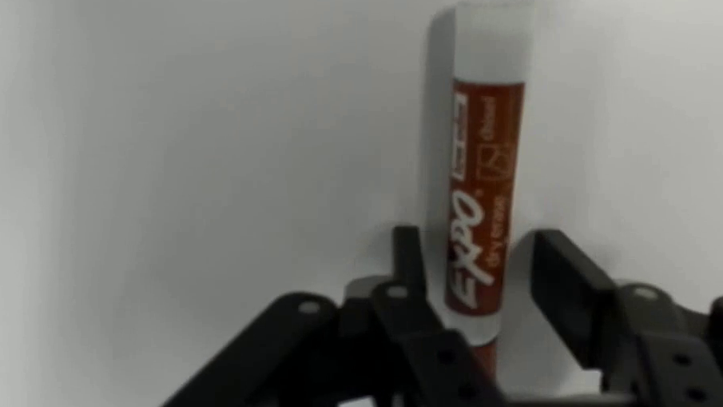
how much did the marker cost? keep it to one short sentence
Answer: i can't tell the price of the marker from the photo.
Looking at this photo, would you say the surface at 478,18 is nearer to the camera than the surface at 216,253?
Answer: yes
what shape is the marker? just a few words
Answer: a long, thin cylinder
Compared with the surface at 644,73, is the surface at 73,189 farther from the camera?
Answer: yes
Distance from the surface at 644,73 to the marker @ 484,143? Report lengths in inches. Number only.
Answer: 1.7
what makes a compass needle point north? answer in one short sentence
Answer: it lines up with the earth's magnetic field.
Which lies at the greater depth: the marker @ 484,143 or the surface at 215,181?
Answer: surface at 215,181
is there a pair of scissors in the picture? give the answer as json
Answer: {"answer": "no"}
